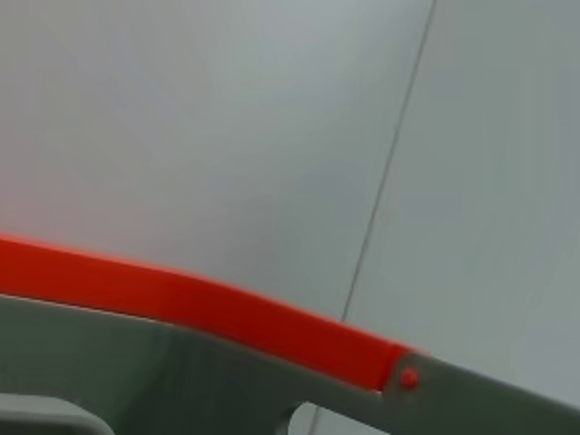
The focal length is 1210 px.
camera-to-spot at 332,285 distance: 0.68 metres
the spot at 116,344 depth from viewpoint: 0.53 metres
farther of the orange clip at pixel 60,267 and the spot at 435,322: the spot at 435,322
